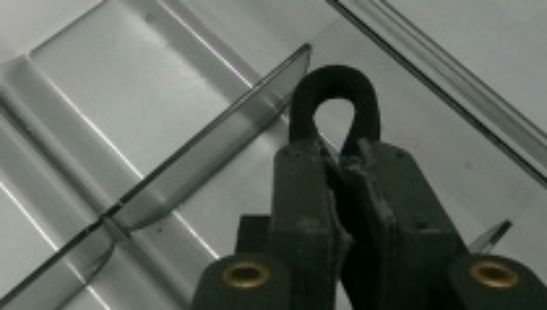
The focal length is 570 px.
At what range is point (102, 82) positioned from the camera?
6.04 inches

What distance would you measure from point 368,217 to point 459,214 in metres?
0.068

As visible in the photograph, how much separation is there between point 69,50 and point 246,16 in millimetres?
50

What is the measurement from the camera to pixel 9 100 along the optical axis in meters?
0.151

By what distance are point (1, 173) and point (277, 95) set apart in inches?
2.82

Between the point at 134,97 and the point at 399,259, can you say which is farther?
the point at 134,97

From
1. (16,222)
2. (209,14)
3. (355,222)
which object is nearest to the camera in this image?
(355,222)

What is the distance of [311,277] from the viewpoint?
77 mm

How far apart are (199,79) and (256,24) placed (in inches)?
0.93

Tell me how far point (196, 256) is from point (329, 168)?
0.052 metres

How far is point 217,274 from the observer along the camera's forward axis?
2.79 inches

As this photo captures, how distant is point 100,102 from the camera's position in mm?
151

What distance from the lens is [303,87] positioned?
116 mm

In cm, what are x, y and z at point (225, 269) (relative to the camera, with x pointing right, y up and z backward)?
(-0.6, -1.4, -7.2)

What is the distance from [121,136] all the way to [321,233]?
0.282 ft

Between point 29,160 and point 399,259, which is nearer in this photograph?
point 399,259

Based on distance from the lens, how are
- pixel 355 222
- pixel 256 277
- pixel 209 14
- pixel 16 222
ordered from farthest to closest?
pixel 209 14, pixel 16 222, pixel 355 222, pixel 256 277

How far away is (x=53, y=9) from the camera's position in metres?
0.152

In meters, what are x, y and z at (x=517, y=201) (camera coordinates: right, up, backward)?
(0.063, -0.012, -0.145)

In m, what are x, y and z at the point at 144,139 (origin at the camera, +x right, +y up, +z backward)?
(-0.033, 0.004, -0.148)

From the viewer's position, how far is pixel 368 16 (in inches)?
4.41

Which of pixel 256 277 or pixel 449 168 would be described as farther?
pixel 449 168

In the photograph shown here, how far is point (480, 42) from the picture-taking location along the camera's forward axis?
0.162 meters
